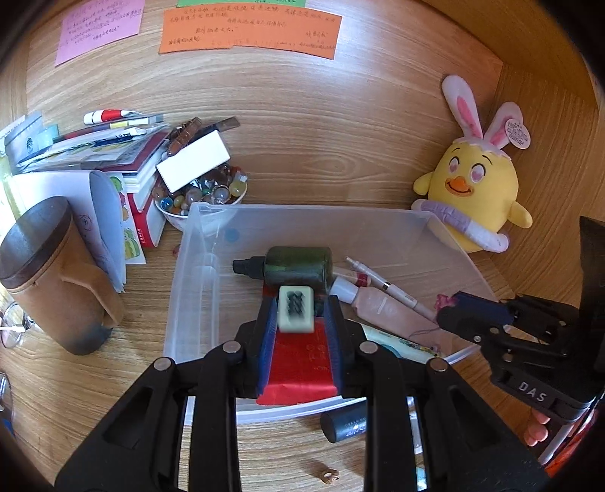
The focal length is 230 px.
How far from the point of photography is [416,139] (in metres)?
0.314

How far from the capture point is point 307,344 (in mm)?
162

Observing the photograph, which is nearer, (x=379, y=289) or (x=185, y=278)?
(x=185, y=278)

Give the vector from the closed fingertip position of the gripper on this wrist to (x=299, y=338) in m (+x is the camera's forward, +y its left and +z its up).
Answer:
(0.035, 0.002, -0.036)

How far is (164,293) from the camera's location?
0.197m

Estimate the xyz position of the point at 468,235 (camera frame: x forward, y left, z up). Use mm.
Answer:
(244, -215, 13)

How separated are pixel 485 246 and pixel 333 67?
0.299 metres

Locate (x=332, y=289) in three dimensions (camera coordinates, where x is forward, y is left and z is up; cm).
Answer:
(21.0, -2.8, -4.1)

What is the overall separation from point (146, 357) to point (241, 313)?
0.322 feet

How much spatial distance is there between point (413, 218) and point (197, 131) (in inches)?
9.80

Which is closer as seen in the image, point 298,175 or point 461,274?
point 461,274

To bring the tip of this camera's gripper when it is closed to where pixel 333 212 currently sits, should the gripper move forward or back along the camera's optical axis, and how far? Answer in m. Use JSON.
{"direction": "forward", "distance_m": 0.082}

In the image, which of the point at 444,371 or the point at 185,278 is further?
the point at 185,278

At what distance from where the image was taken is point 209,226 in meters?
0.197

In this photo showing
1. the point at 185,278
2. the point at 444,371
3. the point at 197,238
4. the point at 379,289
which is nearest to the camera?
the point at 444,371

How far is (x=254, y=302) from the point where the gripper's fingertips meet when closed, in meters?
0.092

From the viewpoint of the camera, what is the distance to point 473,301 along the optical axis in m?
0.135

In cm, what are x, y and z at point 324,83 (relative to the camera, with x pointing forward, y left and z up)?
(23.8, -2.7, 20.0)

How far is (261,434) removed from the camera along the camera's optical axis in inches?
4.92

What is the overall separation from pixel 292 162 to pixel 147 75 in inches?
9.20

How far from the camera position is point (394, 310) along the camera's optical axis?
20.4 centimetres

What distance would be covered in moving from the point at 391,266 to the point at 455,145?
0.720 feet

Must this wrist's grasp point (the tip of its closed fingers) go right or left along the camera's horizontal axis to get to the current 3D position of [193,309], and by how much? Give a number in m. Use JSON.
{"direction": "left", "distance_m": 0.076}

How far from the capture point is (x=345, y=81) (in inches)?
9.39

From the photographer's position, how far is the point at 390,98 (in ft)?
0.857

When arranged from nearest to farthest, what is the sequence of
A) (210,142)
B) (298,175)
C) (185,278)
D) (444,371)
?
(444,371) < (185,278) < (210,142) < (298,175)

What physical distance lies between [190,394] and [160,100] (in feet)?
0.977
